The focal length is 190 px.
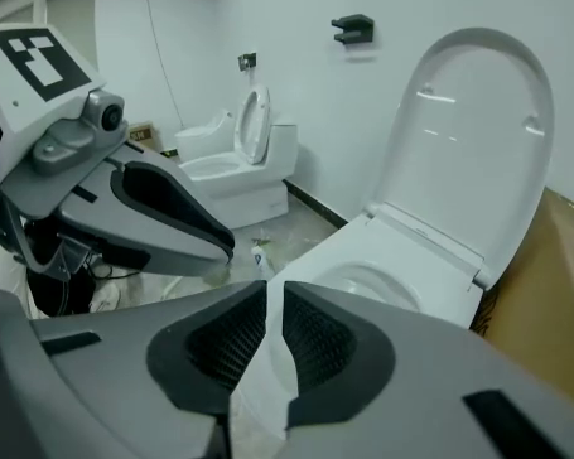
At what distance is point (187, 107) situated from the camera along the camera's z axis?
2.075 metres

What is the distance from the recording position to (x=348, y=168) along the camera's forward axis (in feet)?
3.200

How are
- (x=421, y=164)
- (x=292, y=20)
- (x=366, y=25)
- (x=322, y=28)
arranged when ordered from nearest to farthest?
(x=421, y=164)
(x=366, y=25)
(x=322, y=28)
(x=292, y=20)

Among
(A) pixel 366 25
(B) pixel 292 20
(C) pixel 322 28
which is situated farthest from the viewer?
(B) pixel 292 20

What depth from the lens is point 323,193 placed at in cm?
122.9

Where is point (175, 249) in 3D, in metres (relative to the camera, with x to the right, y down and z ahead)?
(-0.058, 0.012, 0.093)

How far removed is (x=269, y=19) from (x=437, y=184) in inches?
64.15

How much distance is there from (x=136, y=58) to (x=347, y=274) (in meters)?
3.110

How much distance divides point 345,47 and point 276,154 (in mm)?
673

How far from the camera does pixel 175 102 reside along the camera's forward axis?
1964 millimetres

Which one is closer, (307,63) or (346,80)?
(346,80)

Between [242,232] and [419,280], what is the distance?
0.995m

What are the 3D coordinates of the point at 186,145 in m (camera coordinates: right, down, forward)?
(-0.962, -0.766, 1.546)

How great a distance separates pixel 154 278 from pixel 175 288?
0.163 meters

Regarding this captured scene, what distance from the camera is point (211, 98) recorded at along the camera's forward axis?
2152 millimetres

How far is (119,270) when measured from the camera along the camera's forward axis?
2.971 ft

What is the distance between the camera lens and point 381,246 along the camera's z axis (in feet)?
1.511

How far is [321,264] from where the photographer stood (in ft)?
1.419

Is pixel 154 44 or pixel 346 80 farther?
pixel 154 44

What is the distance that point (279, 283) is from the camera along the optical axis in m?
0.392

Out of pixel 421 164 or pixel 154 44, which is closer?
pixel 421 164

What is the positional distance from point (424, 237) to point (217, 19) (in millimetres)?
3229

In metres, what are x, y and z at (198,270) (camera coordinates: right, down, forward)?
(-0.050, 0.025, 0.105)
